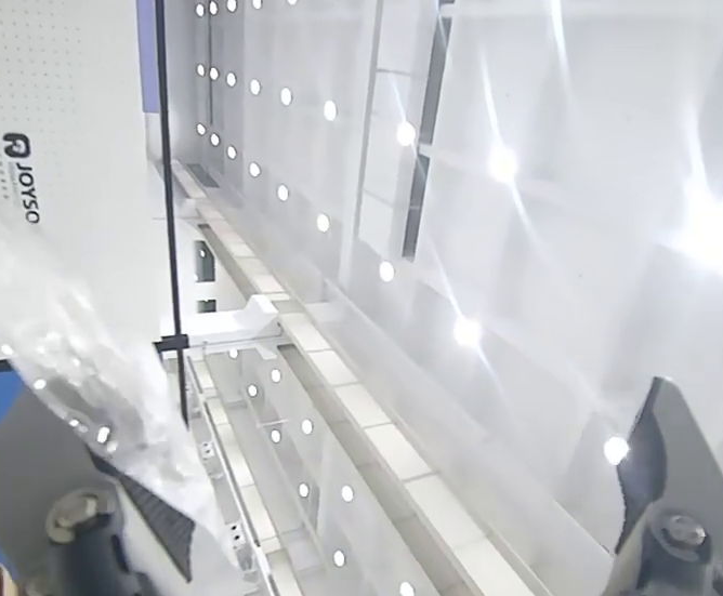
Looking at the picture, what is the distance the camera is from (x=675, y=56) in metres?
3.653

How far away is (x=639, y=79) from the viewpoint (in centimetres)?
390.2

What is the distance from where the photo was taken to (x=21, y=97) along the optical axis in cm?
196.3

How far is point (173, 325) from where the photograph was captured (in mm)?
2524

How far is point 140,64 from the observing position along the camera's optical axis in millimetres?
2076

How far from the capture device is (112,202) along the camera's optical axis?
7.280 feet

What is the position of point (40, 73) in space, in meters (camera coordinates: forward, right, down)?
(1.957, -1.155, -0.806)

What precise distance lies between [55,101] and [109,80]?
210 millimetres

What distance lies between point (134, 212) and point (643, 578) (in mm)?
2450

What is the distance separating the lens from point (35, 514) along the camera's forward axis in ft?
0.260

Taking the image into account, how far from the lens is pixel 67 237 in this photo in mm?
2198

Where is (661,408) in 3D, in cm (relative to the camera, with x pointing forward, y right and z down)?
(10.3, 6.3, 2.3)

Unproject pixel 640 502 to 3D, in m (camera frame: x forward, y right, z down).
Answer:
(0.091, 0.053, 0.038)

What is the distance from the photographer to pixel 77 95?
6.667 feet
